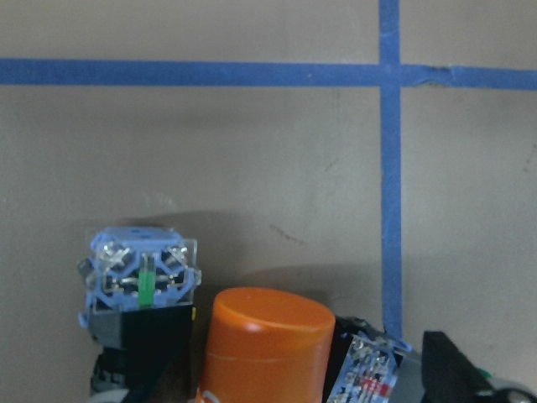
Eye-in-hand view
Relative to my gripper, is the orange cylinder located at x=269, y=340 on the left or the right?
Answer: Left
